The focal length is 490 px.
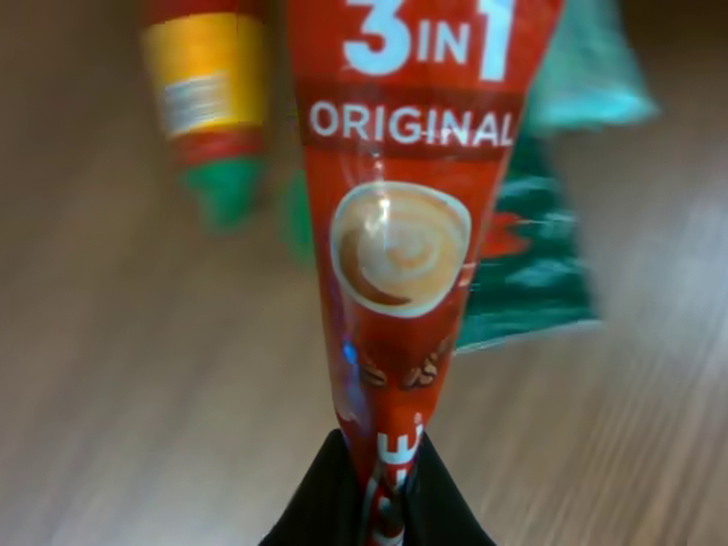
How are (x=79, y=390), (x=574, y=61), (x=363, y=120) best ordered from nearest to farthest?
(x=363, y=120) < (x=574, y=61) < (x=79, y=390)

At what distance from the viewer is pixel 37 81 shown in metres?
0.398

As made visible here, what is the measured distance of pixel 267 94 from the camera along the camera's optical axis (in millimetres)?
383

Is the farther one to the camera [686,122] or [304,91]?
[686,122]

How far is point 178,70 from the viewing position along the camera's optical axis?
1.101 feet

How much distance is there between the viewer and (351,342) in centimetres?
6.6

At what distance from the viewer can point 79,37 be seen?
1.309ft

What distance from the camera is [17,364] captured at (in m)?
0.380

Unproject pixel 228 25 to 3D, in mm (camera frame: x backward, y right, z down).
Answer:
(-332, -91, -167)

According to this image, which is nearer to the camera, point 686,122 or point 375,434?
point 375,434

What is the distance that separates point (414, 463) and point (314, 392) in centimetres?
30.0

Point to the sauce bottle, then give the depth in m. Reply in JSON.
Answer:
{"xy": [207, 91], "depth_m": 0.335}

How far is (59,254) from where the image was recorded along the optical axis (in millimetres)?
385

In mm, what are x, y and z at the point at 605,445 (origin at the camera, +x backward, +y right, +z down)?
(-349, 175, 125)

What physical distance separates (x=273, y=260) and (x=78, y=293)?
0.504ft

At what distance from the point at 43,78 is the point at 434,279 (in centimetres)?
45.6

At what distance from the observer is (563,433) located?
0.351m

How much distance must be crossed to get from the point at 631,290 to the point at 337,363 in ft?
1.154
